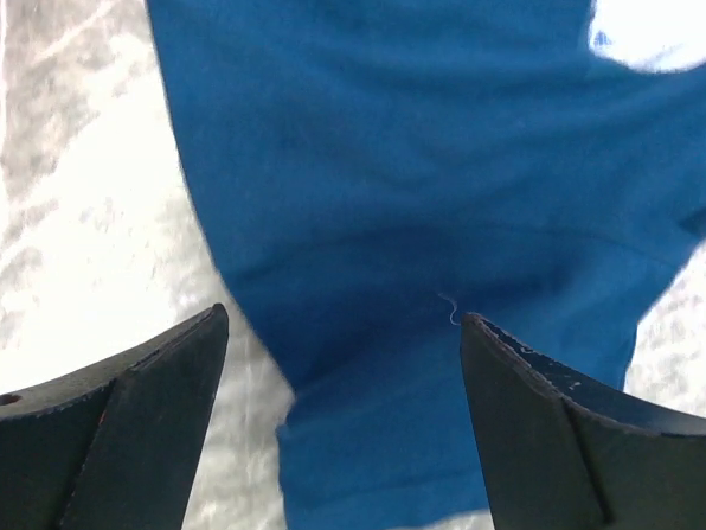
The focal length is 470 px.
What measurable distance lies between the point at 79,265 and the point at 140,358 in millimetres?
93

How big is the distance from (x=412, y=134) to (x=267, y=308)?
3.60 inches

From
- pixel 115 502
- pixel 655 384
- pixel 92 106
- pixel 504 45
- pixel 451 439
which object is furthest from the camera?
pixel 655 384

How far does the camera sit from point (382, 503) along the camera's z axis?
0.212 m

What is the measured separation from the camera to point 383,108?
182mm

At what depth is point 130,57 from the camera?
166 mm

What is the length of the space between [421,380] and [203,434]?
0.346 ft

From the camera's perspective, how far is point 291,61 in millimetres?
172

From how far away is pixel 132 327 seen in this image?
17.9 cm

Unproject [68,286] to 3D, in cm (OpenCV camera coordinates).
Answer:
(-10.5, 0.8, 17.2)

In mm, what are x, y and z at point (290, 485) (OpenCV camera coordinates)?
(-27, 96, 201)

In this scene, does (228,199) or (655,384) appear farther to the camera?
(655,384)

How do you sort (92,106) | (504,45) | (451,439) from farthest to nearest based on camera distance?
(451,439) → (504,45) → (92,106)

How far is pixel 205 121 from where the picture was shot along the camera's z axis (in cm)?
17.2

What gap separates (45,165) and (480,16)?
17.6 cm

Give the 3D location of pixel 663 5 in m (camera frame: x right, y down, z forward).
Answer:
(0.142, -0.119, 0.207)

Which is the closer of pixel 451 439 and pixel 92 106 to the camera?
pixel 92 106

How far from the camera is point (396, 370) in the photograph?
20.3 centimetres

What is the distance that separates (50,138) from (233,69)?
0.069 metres

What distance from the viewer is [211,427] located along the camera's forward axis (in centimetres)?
19.1

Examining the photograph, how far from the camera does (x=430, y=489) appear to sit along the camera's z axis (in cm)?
21.6

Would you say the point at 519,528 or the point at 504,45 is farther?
the point at 504,45

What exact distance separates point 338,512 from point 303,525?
0.63 inches
